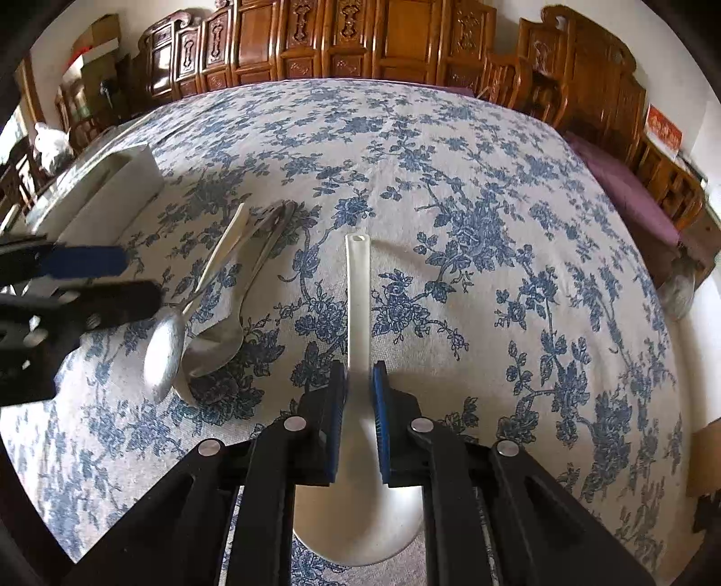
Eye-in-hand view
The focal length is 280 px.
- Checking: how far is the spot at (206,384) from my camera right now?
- About 12.4 centimetres.
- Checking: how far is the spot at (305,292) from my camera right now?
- About 15.5 centimetres.
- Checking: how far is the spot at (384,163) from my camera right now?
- About 23.3 centimetres.
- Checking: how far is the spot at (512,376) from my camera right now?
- About 12.7 centimetres.
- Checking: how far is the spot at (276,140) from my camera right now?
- About 26.5 centimetres.
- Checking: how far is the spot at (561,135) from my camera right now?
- About 45.4 centimetres.
